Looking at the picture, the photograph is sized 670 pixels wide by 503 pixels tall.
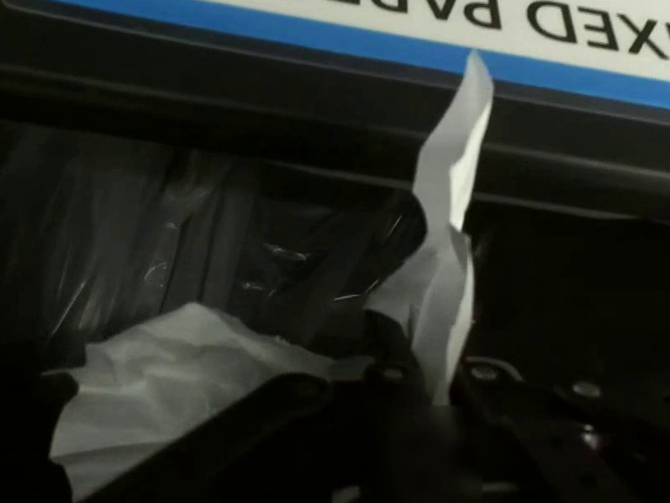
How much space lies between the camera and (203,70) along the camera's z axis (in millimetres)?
156

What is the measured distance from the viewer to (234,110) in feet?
0.51

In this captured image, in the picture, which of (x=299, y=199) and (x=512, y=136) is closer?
(x=512, y=136)

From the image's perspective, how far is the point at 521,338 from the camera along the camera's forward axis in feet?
1.60

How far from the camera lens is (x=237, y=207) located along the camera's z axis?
1.827 feet

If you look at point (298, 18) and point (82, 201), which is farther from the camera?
point (82, 201)

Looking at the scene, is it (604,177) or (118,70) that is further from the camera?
(604,177)

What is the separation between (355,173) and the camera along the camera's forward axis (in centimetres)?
17.0

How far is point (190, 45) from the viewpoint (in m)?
0.16

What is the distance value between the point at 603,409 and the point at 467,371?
0.03m

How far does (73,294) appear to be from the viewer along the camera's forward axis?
393 mm

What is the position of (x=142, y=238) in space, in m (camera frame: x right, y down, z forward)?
(-0.153, -0.010, 0.481)

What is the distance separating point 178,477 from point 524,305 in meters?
0.43

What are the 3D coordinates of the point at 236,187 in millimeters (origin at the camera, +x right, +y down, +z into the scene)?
(-91, -59, 564)

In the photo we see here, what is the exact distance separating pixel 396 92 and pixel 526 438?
0.10 meters

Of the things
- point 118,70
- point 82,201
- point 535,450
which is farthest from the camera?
point 82,201

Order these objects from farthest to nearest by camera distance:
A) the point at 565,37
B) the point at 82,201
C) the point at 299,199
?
1. the point at 299,199
2. the point at 82,201
3. the point at 565,37

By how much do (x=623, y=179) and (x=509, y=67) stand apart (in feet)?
0.14

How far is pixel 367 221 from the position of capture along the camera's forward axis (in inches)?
22.68

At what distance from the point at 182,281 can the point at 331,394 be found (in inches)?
16.35

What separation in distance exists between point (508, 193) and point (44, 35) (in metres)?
0.13

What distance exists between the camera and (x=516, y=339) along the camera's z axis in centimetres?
49.5

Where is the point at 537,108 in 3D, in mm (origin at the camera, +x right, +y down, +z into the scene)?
(55, -39, 175)
